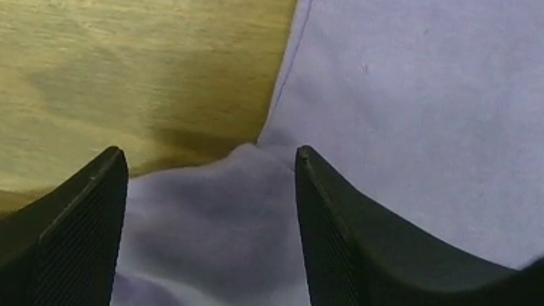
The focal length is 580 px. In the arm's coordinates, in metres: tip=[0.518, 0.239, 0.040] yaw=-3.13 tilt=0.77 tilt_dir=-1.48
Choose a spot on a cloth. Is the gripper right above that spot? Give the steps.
Cloth: pixel (487, 65)
Where the gripper would land: (215, 144)
Offset right in the picture ≈ 0.076 m
Offset up in the picture ≈ 0.023 m
Picture right, in the arm's axes = (cos(yaw), sin(yaw)) = (cos(-3.13), sin(-3.13)) = (-1.000, -0.012)
Picture up, in the arm's axes = (-sin(yaw), cos(yaw)) = (0.012, -1.000)
Move = offset right × picture right + offset up × picture up = 0.076 × (-1.000, -0.012) + 0.023 × (0.012, -1.000) = (-0.076, -0.024) m
New position = tip + move = (0.518, 0.239) + (-0.076, -0.024) = (0.442, 0.215) m
Distance to move = √((-0.076)² + (-0.024)²) = 0.080 m
Lined up (within 0.02 m)? 0.080 ≥ 0.02, so no
